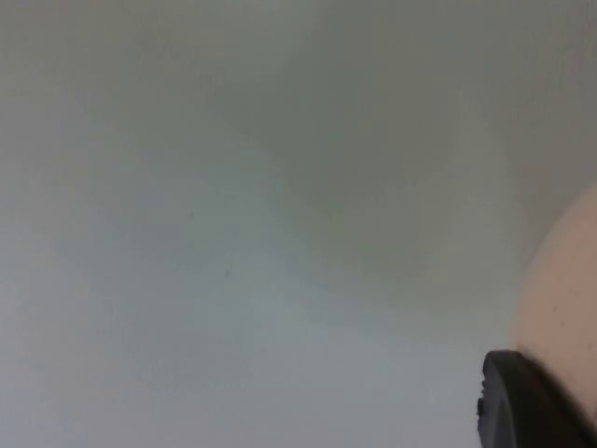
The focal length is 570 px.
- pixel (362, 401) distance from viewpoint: 22.9 centimeters
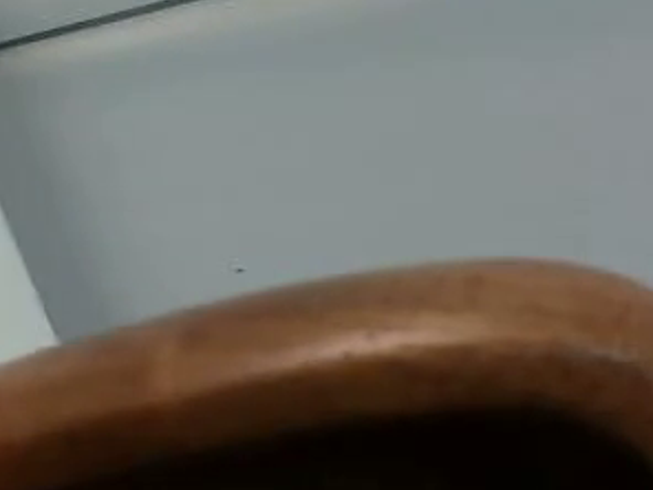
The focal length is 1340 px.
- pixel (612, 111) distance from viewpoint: 47.6 centimeters
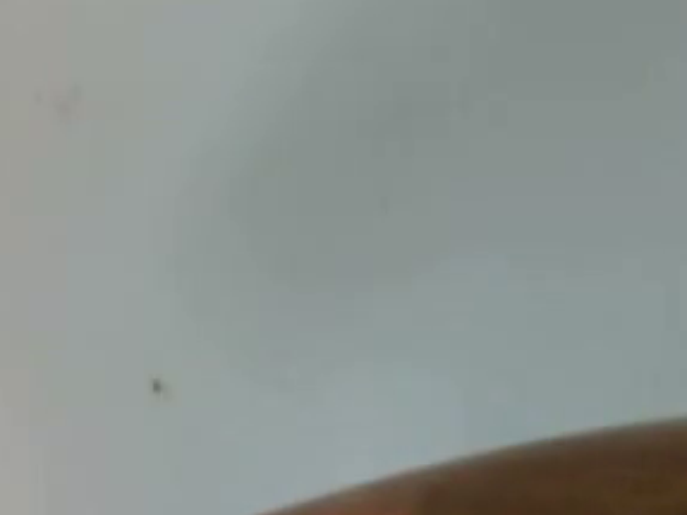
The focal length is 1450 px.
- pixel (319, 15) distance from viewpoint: 33.4 centimeters
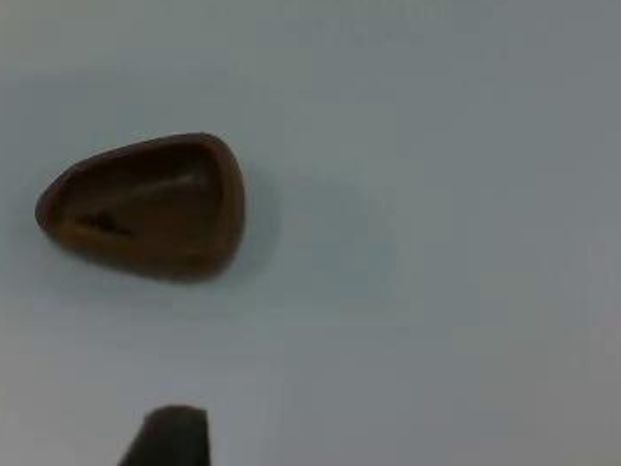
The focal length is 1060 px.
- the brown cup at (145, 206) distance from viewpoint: 49.2 centimeters
